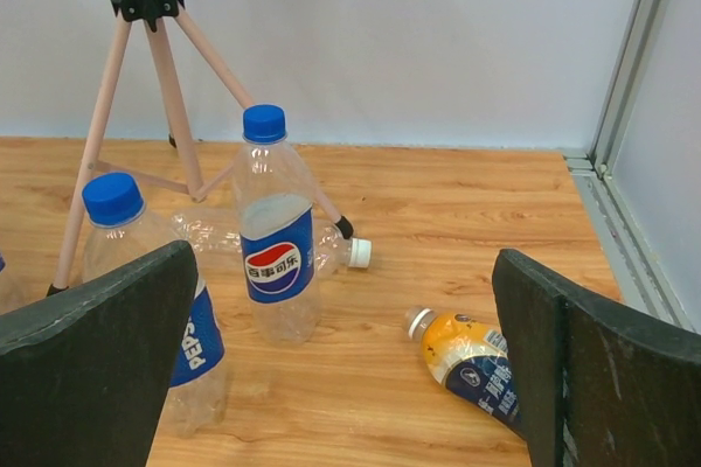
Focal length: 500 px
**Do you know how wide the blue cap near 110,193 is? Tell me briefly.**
Around 1.2 in, I'd say.

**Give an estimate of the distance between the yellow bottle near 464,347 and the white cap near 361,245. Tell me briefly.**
Estimated: 6.7 in.

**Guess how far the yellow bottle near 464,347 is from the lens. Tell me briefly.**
About 15.8 in from the camera.

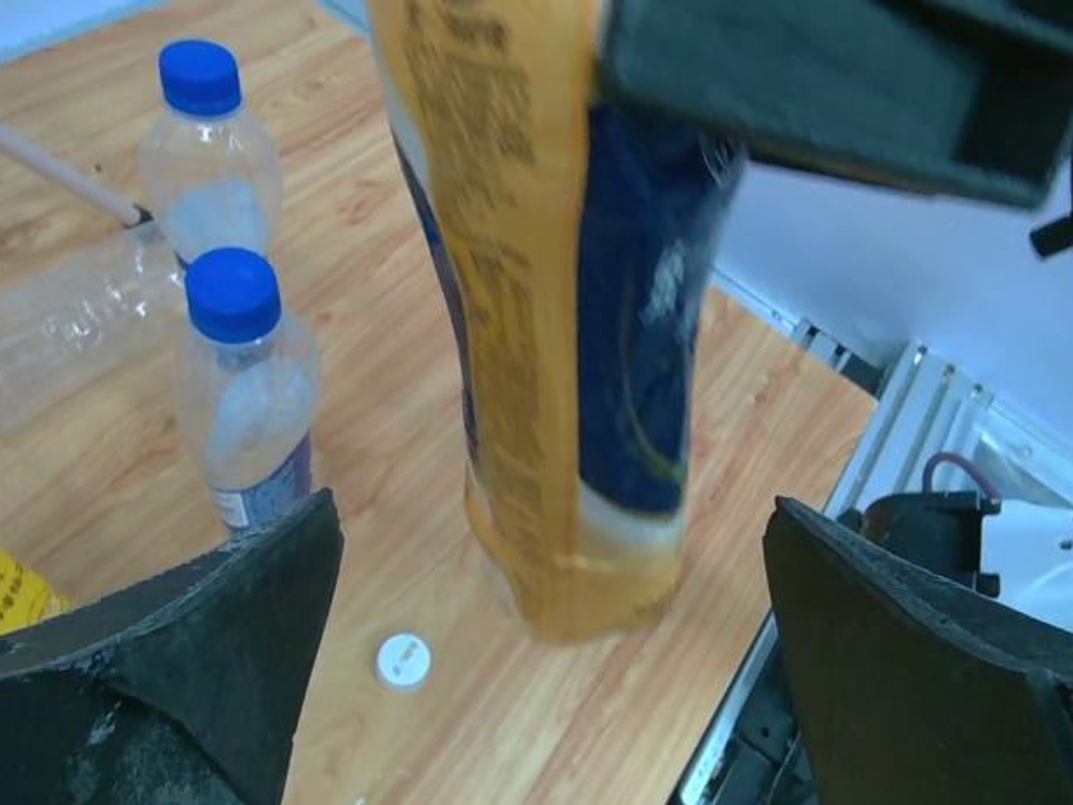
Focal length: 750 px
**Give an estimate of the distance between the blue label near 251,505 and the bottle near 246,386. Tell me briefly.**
Estimated: 2.8 in.

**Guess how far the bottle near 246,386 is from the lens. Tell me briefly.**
About 11.0 in from the camera.

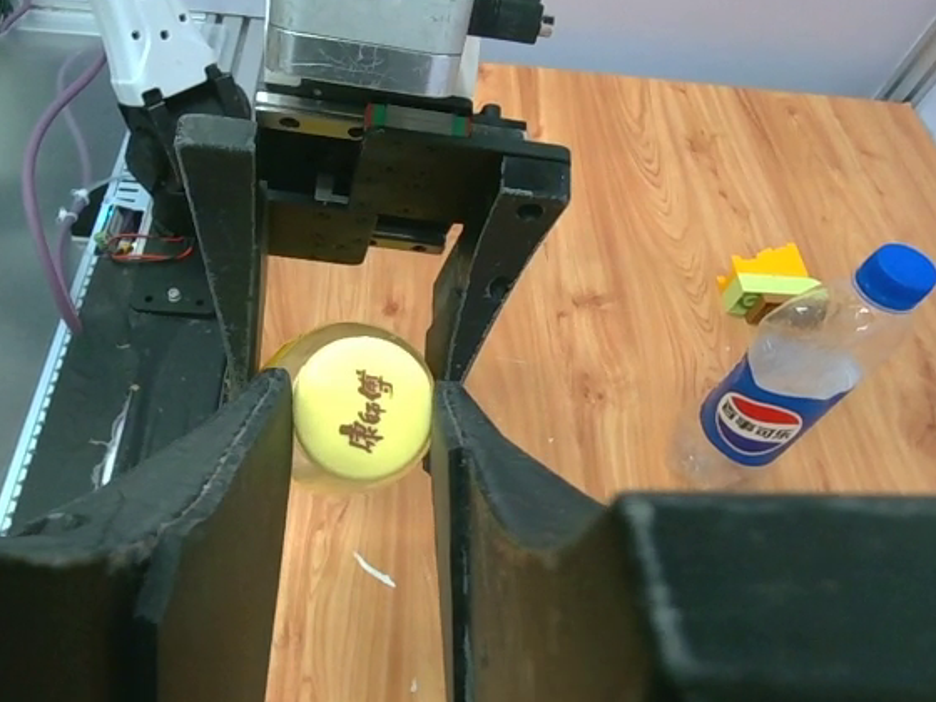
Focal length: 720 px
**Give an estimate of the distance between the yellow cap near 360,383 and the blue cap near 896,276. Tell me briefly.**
Estimated: 12.4 in.

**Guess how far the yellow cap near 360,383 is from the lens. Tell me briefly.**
About 5.7 in from the camera.

